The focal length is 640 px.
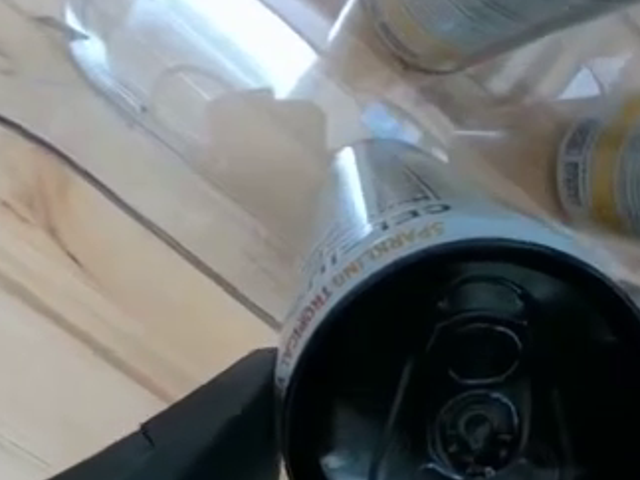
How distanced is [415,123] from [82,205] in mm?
124

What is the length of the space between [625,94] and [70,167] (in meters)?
0.197

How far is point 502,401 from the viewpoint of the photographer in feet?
0.289

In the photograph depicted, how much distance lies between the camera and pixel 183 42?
9.14 inches

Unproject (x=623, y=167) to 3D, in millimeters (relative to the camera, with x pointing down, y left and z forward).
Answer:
(-23, -94, 193)

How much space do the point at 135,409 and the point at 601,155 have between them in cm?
19.3

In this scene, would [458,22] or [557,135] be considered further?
[557,135]

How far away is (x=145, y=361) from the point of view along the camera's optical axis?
0.249 meters

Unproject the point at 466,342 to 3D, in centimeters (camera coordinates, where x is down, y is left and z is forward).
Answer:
(1.4, -2.0, 8.8)

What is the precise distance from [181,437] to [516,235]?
48mm

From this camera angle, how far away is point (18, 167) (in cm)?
23.6

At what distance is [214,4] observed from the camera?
0.757 ft

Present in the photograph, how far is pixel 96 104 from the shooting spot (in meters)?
0.234

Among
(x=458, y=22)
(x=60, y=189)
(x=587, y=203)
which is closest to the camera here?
(x=458, y=22)

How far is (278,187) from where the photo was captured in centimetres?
24.2

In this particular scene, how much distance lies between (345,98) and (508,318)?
0.540 ft

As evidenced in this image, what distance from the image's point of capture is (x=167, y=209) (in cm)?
24.1

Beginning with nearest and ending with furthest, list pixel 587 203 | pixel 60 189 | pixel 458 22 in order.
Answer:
pixel 458 22 < pixel 587 203 < pixel 60 189

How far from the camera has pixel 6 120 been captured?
233 millimetres

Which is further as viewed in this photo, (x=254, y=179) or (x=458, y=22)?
(x=254, y=179)

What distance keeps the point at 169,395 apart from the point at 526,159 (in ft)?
0.541

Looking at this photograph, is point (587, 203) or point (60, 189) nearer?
point (587, 203)

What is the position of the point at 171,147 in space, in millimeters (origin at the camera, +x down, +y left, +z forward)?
(-33, 52, 237)
